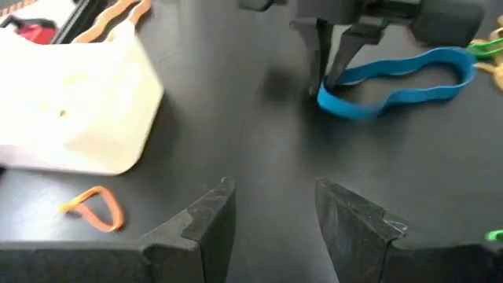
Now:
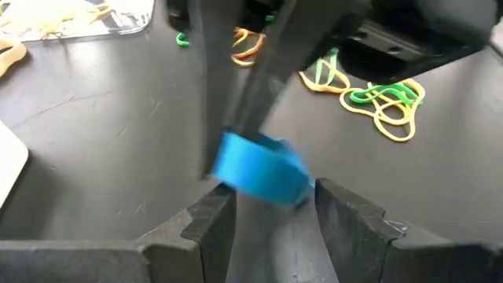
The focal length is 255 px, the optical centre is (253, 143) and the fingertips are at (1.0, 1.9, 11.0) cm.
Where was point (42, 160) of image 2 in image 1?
[169, 104]
